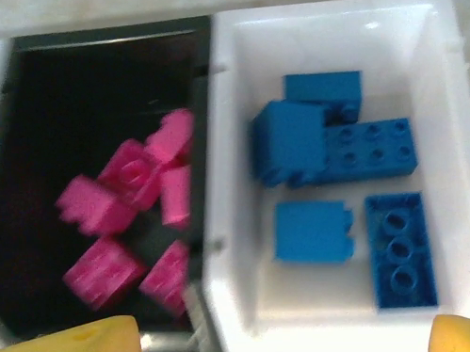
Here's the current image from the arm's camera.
Prompt: Which sideways error, left or right from the camera's view, does the gripper have when the magenta brick seen at (x=130, y=174) is the reference?
Response: right

Prompt: Looking from the bottom of the picture upward, is the magenta brick seen at (x=130, y=174) seen earlier than the pink brick seen at (x=105, y=273)?
Response: no

